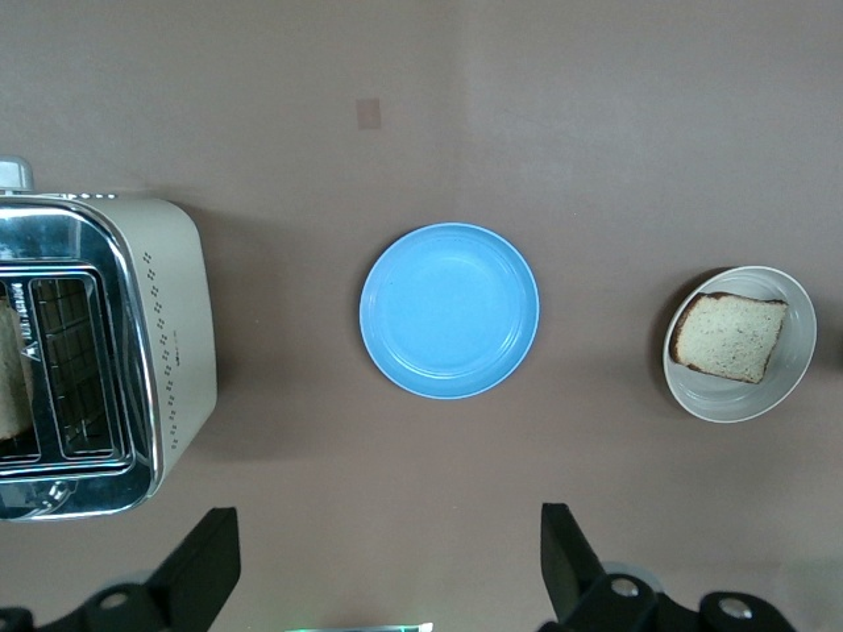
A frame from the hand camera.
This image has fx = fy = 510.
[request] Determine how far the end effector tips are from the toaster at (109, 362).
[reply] About 312 mm.
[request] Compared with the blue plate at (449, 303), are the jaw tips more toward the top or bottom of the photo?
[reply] Bottom.
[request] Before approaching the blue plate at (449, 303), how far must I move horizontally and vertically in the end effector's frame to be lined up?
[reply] 36 mm right, then 47 mm up.
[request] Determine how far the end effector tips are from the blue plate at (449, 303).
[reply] About 421 mm.
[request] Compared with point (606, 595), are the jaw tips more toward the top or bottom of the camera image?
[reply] Top.
